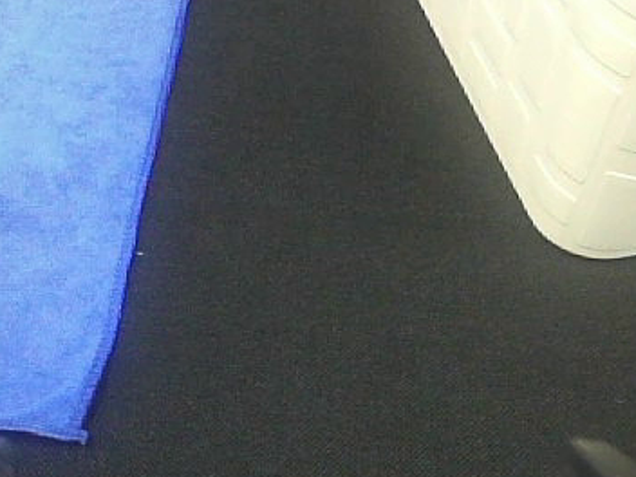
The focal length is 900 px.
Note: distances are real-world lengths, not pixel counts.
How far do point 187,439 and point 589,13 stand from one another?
0.772 ft

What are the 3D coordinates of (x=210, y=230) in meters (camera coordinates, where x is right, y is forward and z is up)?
(-0.054, 0.453, 0.004)

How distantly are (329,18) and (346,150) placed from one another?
11.7cm

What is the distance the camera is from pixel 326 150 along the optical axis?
49.6 cm

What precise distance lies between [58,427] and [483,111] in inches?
11.04

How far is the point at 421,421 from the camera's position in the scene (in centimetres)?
39.0

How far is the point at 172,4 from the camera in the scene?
1.837 ft

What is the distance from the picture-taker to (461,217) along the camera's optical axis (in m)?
0.469

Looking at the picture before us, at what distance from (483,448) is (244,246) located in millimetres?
151

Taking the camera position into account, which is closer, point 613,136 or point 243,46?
point 613,136

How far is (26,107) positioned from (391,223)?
20.8 centimetres

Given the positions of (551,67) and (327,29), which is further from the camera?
(327,29)

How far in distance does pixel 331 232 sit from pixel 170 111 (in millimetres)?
124

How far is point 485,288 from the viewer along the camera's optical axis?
1.443 feet

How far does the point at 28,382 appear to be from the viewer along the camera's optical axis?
389mm

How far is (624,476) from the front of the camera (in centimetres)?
10.5

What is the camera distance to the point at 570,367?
16.23 inches

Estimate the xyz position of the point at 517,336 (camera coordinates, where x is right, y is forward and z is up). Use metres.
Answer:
(0.092, 0.422, -0.046)

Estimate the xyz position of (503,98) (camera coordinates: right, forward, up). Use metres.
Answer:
(0.094, 0.468, 0.071)

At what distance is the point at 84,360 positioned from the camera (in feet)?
1.307
